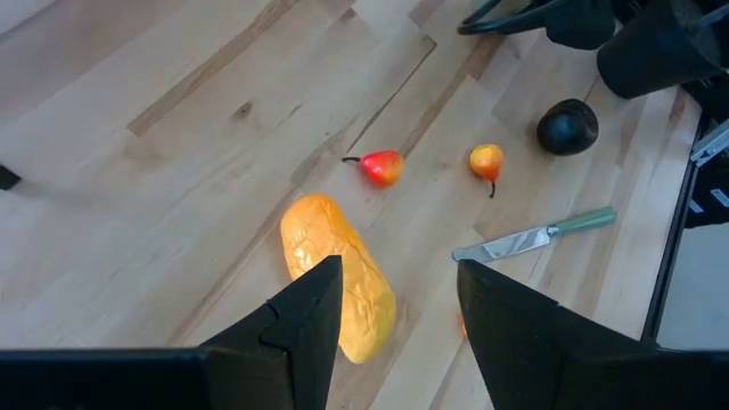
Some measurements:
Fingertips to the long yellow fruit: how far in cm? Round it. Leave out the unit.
14

